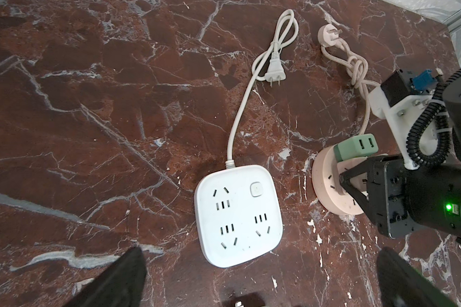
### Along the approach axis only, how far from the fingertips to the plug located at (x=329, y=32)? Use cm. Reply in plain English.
The fingertips would draw even with the plug located at (x=329, y=32) after a forward move of 39.5 cm.

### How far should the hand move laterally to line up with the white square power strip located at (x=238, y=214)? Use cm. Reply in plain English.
The lateral move that lines the hand up with the white square power strip located at (x=238, y=214) is 2.7 cm left.

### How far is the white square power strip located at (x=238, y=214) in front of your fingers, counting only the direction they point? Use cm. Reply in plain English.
The white square power strip located at (x=238, y=214) lies ahead of the gripper tips, along the gripper axis, by 14.0 cm.

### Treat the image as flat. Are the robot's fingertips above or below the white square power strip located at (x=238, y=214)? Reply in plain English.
In the image, the robot's fingertips are below the white square power strip located at (x=238, y=214).

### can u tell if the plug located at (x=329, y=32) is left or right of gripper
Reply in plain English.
With the gripper as reference, the plug located at (x=329, y=32) sits to the right.

